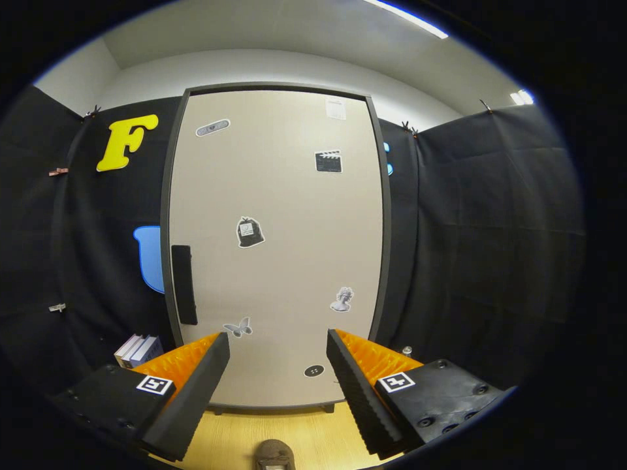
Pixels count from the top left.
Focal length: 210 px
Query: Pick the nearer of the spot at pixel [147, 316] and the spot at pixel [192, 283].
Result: the spot at pixel [192, 283]
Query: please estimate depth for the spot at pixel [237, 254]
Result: 0.31m
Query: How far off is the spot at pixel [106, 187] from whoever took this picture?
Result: 0.50m
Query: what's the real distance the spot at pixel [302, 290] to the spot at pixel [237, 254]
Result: 0.12m
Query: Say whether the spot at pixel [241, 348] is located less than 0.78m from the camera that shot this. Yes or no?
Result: yes
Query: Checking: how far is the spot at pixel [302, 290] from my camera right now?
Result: 0.33m
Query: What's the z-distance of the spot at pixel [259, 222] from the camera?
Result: 0.32m
